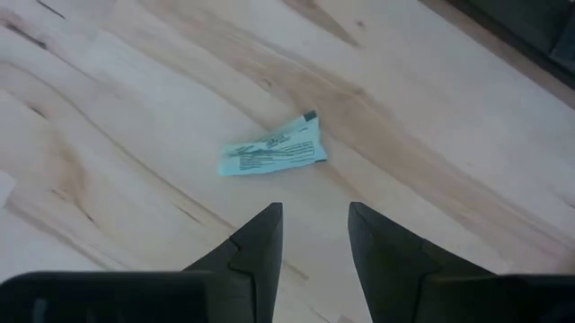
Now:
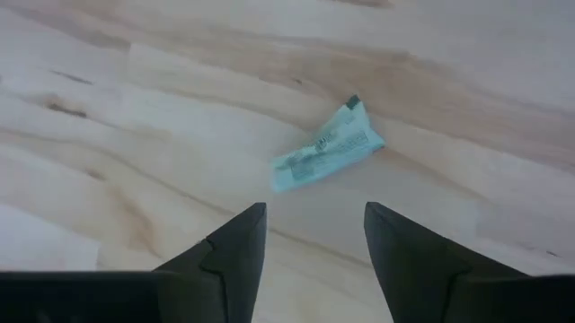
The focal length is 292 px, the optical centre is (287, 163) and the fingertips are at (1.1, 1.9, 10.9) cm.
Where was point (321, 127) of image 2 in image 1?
[277, 128]
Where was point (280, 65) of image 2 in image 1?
[257, 65]
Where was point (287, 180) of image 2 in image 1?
[233, 168]
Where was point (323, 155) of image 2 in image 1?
[272, 153]
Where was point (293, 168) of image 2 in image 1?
[242, 157]
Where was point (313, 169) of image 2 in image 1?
[259, 162]
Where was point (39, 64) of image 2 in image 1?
out of view
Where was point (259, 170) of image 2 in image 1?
[210, 151]
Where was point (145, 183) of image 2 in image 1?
[91, 134]
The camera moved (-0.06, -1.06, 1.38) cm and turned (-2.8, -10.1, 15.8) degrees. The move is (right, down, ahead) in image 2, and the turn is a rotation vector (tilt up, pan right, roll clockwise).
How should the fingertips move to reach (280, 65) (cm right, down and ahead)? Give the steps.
Match in image 1: (257, 65)
Lens distortion: small
Corrected for the turn = (257, 65) rotated by (2.8, 10.1, -15.8) degrees = (280, 55)
Parallax in y = 55 − 65 = -10 px
Pixels from centre = 55 − 163 = -108 px
Depth = (focal length × move down − pixels from centre × move ahead) / parallax = (292 × (-1.06) − (-108) × 1.38) / (-10) = (-309.52 − (-149.04)) / (-10) = -160.48 / (-10) = 16.0 cm
Right of the camera = (x − centre x) × depth / focal length = (280 − 287) × 16.0 / 292 = -0.4 cm
Down from the camera = (y − centre y) × depth / focal length = (65 − 163) × 16.0 / 292 = -5.4 cm
From the fingertips = (right, down, depth) − fingertips = (-0.4, -5.4, 16.0) − (1.1, 1.9, 10.9) = (-1.5, -7.3, 5.1) cm
Between the fingers? no
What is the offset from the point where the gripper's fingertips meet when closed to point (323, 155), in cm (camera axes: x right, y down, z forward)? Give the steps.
Match in image 1: (272, 153)
Lens distortion: small
Corrected for the turn = (272, 153) rotated by (2.8, 10.1, -15.8) degrees = (319, 136)
Parallax in y = 136 − 155 = -19 px
Pixels from centre = 136 − 163 = -27 px
Depth = (focal length × move down − pixels from centre × move ahead) / parallax = (292 × (-1.06) − (-27) × 1.38) / (-19) = (-309.52 − (-37.26)) / (-19) = -272.26 / (-19) = 14.3 cm
Right of the camera = (x − centre x) × depth / focal length = (323 − 287) × 14.3 / 292 = 1.8 cm
Down from the camera = (y − centre y) × depth / focal length = (155 − 163) × 14.3 / 292 = -0.4 cm
From the fingertips = (right, down, depth) − fingertips = (1.8, -0.4, 14.3) − (1.1, 1.9, 10.9) = (0.7, -2.3, 3.4) cm
Between the fingers? no
